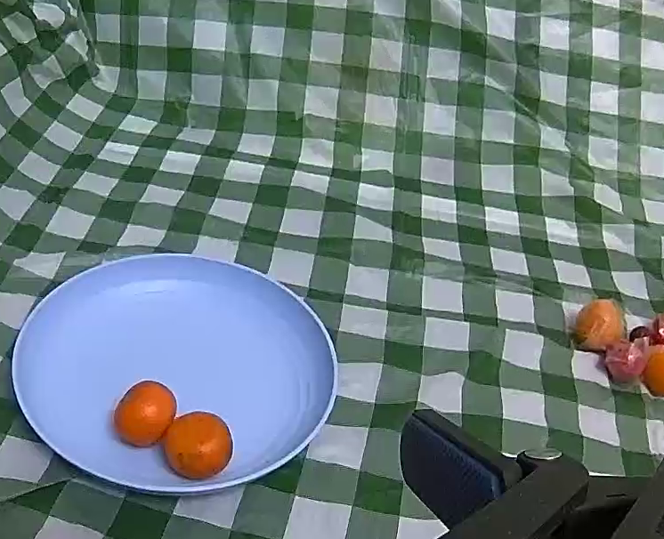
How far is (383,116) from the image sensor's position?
26.41 inches

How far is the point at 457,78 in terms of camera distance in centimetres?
66.8

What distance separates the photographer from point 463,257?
0.57m

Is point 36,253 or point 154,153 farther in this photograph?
point 154,153

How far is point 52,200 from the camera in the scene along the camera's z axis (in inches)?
20.90

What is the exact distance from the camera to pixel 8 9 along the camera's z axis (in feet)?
1.79

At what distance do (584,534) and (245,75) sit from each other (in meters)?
0.64

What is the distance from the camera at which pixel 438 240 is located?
22.74 inches

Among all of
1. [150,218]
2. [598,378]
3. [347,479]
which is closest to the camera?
[347,479]

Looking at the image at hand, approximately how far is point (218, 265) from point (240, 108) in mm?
253

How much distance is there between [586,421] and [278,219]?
0.30m

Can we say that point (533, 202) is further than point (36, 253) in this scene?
Yes

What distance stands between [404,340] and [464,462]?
369 mm

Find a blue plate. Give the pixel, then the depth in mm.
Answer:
(191,309), 459 mm

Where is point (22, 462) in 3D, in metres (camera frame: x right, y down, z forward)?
(-0.172, 0.112, 0.337)

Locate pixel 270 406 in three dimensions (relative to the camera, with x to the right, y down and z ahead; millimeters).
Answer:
(-37, 85, 403)

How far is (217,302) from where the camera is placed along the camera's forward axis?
0.47 metres

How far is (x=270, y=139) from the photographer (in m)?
0.66
